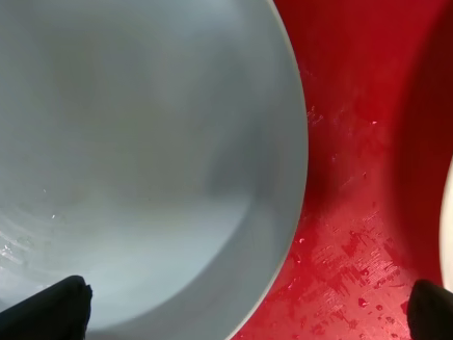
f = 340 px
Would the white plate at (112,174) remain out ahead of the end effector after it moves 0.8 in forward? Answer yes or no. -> Yes.
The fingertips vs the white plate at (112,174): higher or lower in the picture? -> Lower.
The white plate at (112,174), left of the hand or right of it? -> left
